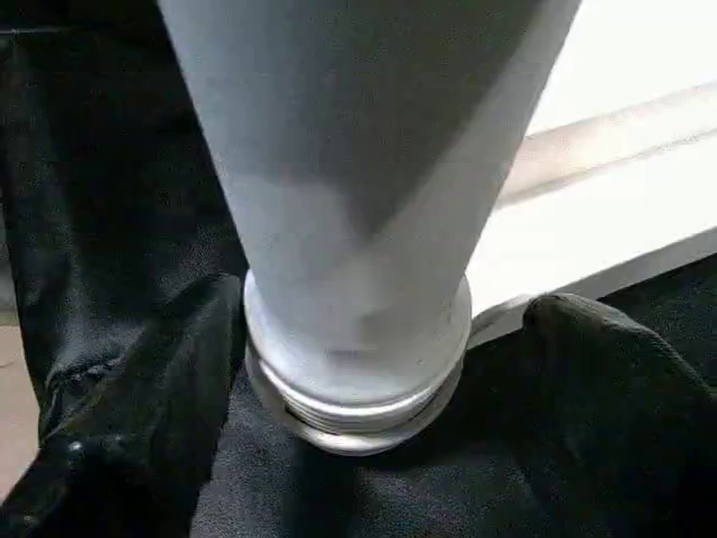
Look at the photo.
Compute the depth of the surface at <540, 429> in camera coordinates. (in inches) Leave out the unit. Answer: 5.5
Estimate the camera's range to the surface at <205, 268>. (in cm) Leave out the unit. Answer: 16.2
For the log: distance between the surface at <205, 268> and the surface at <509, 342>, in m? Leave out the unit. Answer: 0.112
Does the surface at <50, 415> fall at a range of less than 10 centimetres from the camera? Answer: nope
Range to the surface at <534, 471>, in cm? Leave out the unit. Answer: 13.4
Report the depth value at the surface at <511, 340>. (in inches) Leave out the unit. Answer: 6.1
